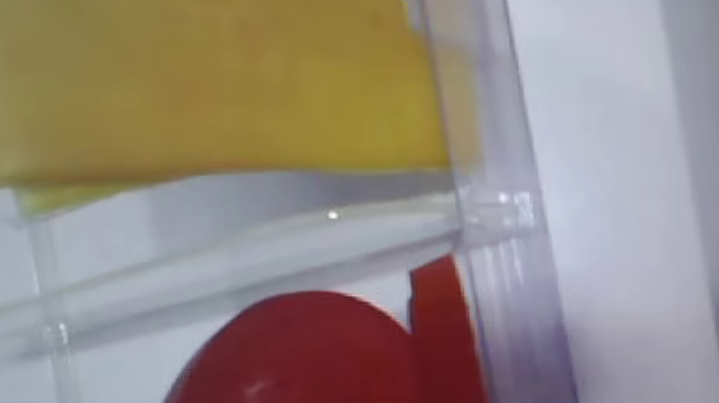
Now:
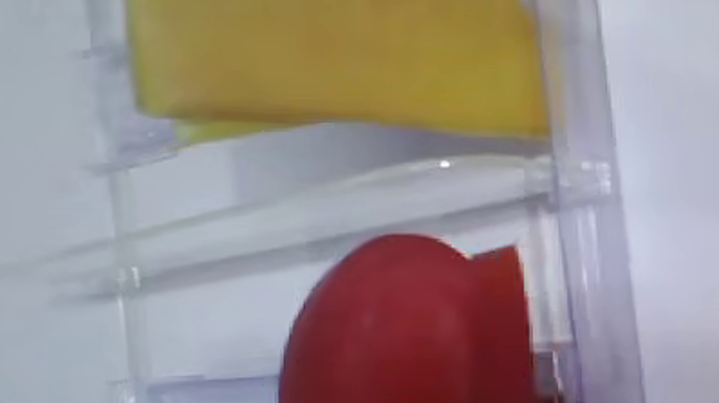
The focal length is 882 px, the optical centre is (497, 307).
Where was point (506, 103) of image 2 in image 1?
[406, 140]
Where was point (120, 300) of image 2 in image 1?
[48, 359]
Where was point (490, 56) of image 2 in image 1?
[383, 90]
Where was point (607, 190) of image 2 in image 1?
[529, 222]
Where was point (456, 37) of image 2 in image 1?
[342, 72]
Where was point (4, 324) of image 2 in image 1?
out of view
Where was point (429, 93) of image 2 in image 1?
[314, 136]
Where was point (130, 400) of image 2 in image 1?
out of view
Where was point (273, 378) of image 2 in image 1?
out of view
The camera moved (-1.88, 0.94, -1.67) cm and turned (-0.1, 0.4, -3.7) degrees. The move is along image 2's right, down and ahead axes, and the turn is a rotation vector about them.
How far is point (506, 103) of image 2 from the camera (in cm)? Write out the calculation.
In image 1: (406, 140)
Lens distortion: small
Corrected for the turn = (406, 140) rotated by (0.1, -0.4, 3.7) degrees = (411, 133)
Disparity in x = 411 - 506 = -95 px
Pixels from centre = 411 - 497 = -86 px
Depth = (focal length × move right - pixels from centre × move ahead) / disparity = (882 × (-1.88) - (-86) × (-1.67)) / (-95) = (-1658.16 - 143.62) / (-95) = -1801.78 / (-95) = 19.0 cm
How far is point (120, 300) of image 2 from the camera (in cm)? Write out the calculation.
In image 1: (48, 359)
Lens distortion: small
Corrected for the turn = (48, 359) rotated by (0.1, -0.4, 3.7) degrees = (38, 328)
Disparity in x = 38 - 120 = -82 px
Pixels from centre = 38 - 497 = -459 px
Depth = (focal length × move right - pixels from centre × move ahead) / disparity = (882 × (-1.88) - (-459) × (-1.67)) / (-82) = (-1658.16 - 766.53) / (-82) = -2424.69 / (-82) = 29.6 cm
